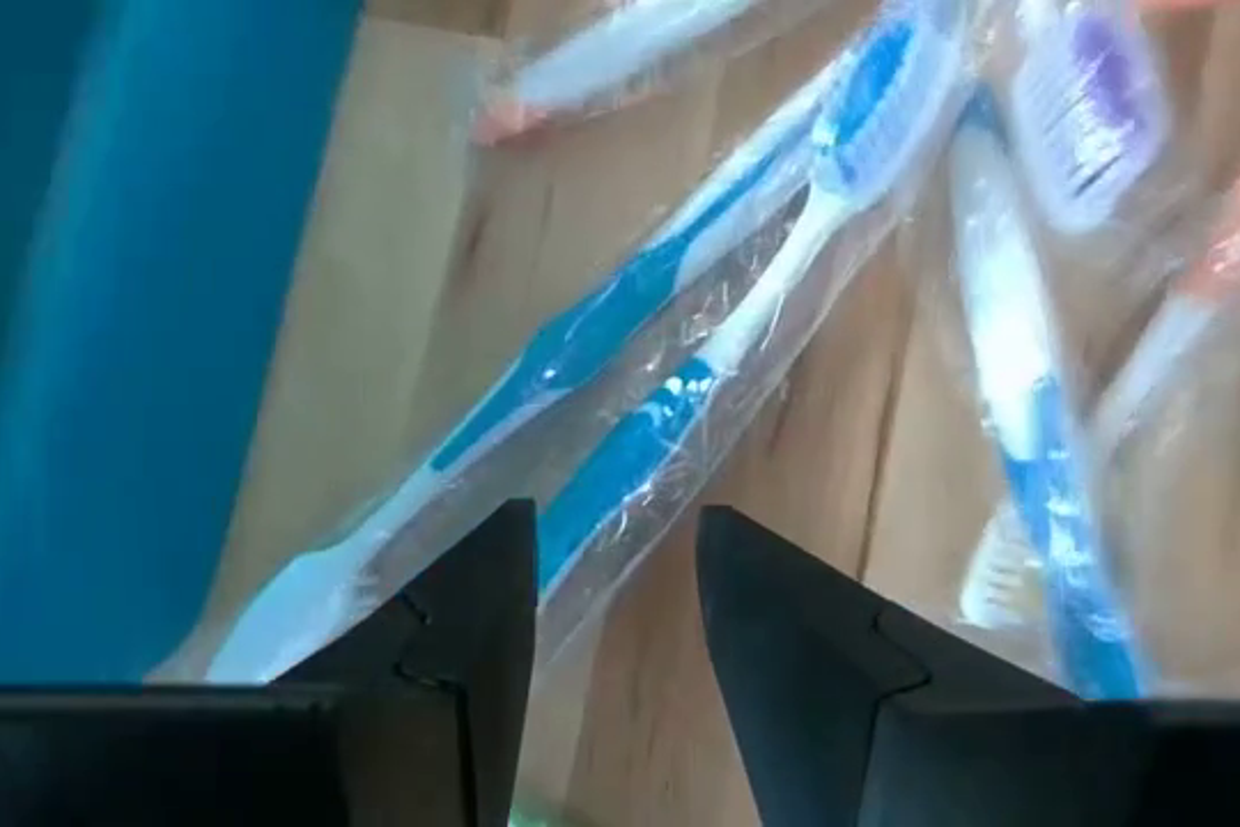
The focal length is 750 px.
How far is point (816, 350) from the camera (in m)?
0.137
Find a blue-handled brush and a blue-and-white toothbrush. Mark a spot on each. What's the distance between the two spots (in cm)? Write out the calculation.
Blue-handled brush: pixel (267, 632), depth: about 13.5 cm
Blue-and-white toothbrush: pixel (1002, 288), depth: about 13.4 cm
Difference in the image plane: about 14.7 cm
Depth difference = 13.5 - 13.4 = 0.1 cm
Straight-line distance = sqrt(difference in the image plane^2 + depth difference^2) = sqrt(14.7^2 + 0.1^2) = 14.7 cm
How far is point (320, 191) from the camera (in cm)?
14.6
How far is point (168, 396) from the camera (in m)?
0.145
